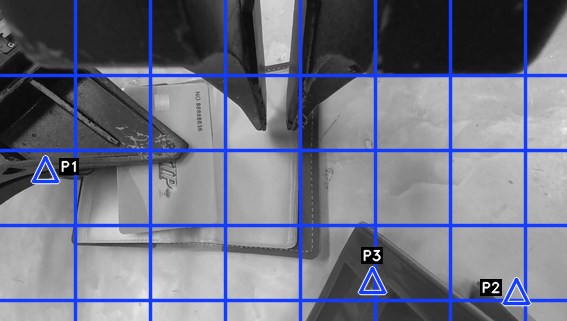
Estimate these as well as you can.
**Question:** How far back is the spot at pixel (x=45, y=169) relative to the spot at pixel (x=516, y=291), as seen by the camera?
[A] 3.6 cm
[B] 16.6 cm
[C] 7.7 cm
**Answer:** [A]

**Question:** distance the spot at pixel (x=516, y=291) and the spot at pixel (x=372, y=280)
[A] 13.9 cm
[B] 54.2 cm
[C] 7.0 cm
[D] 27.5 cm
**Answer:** [C]

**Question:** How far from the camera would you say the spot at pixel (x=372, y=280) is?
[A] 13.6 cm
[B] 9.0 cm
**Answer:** [B]

